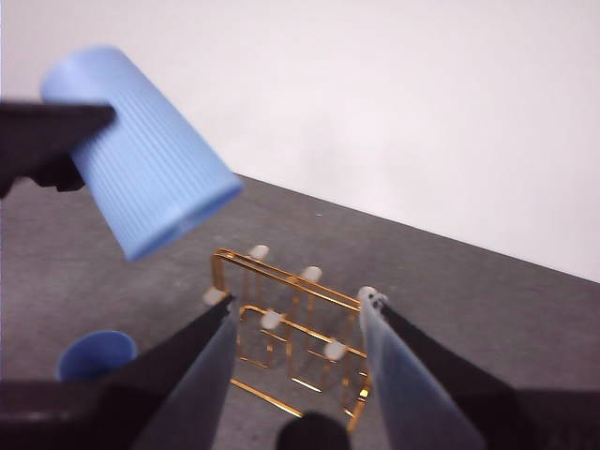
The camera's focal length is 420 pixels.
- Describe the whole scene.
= A dark gripper at the left holds a tilted light blue cup above a dark grey surface. A gold wire rack with pale tips stands in the middle, with a round blue cup-like or bowl-like object to its left. The camera's own gripper fingers show at the bottom, and a plain pale wall is behind.
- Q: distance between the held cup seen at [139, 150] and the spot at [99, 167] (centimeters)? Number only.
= 2.5
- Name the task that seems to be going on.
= Probably placing cups on a rack
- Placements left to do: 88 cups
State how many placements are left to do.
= There are 88 cups left to place.
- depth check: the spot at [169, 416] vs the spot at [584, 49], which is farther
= spot at [584, 49]
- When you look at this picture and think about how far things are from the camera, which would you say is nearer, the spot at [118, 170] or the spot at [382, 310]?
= spot at [382, 310]
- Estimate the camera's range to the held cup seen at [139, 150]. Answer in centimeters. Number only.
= 22.0
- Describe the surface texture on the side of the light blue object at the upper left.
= Fine ridges running along its length
